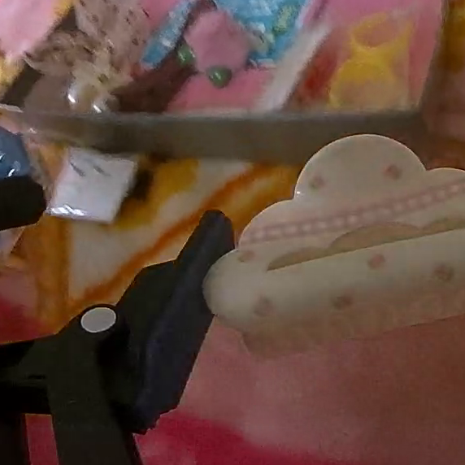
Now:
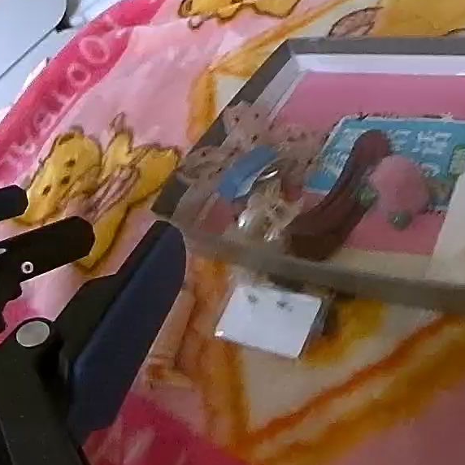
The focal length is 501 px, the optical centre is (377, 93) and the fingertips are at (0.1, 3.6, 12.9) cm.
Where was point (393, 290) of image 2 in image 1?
[200, 135]
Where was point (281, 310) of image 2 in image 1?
[100, 177]
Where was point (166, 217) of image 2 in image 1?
[13, 108]
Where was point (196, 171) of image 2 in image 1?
[41, 56]
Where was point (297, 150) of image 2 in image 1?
[137, 32]
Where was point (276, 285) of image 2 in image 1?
[100, 154]
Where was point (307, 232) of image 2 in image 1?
[128, 96]
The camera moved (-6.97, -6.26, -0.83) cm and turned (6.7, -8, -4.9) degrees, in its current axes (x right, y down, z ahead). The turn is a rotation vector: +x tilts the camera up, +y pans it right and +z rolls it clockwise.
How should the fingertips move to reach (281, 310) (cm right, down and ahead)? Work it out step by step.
Same point in image 1: (100, 177)
Lens distortion: too large to triangulate
Depth ~ 27.3 cm
Right of the camera ~ -5.7 cm
Down from the camera ~ 12.8 cm
Offset = (right, down, depth) - fingertips = (-5.7, 12.8, 27.3) - (0.1, 3.6, 12.9) = (-5.8, 9.2, 14.4) cm
Is that point where the fingertips would close? no
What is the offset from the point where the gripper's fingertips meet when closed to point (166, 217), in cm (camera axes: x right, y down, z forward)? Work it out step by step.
Same point in image 1: (13, 108)
Lens distortion: too large to triangulate
Depth ~ 33.2 cm
Right of the camera ~ -15.3 cm
Down from the camera ~ 9.0 cm
Offset = (right, down, depth) - fingertips = (-15.3, 9.0, 33.2) - (0.1, 3.6, 12.9) = (-15.4, 5.4, 20.3) cm
Is that point where the fingertips would close? no
